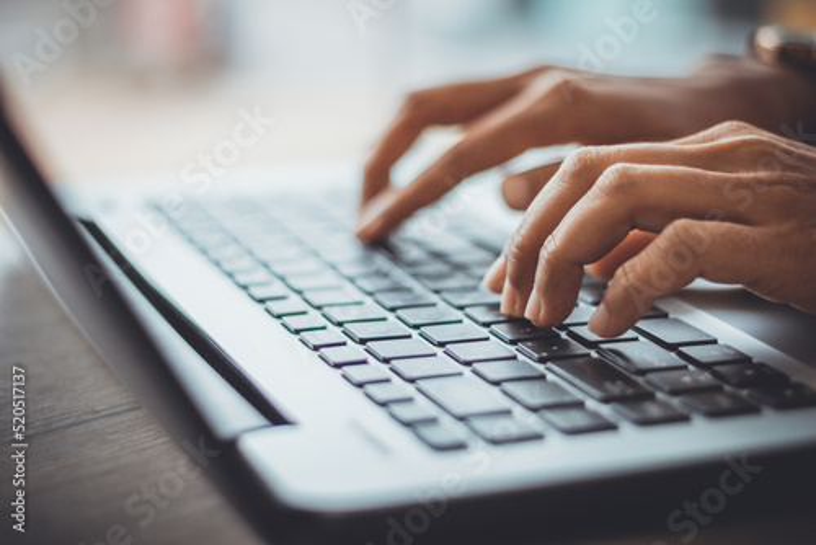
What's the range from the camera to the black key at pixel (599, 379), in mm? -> 303 mm.
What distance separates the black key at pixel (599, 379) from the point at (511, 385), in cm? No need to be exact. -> 2 cm.
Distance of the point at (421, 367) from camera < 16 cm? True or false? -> False.
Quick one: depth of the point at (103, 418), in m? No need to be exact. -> 0.32 m.
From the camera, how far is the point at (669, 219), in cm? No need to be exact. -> 33 cm.
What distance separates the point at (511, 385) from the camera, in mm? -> 299 mm.
